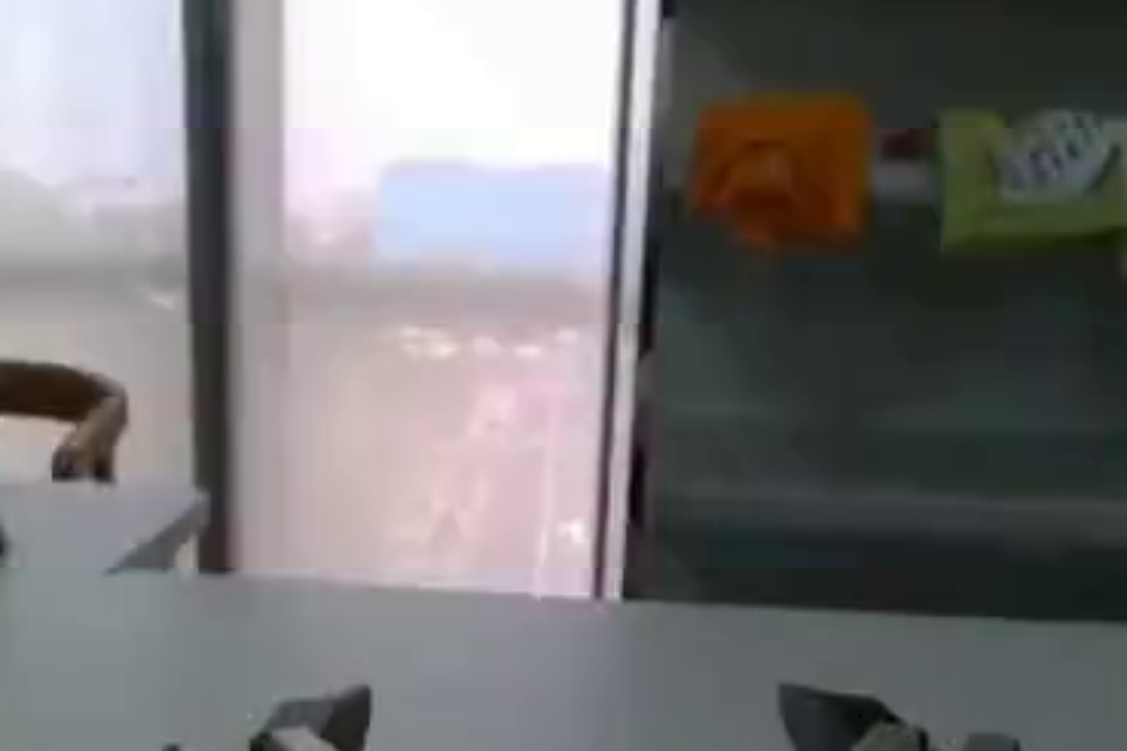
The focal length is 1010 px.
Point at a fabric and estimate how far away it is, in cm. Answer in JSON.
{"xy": [783, 151], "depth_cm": 103.9}
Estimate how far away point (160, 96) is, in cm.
167.9
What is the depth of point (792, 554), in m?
1.486
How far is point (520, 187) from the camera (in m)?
1.637
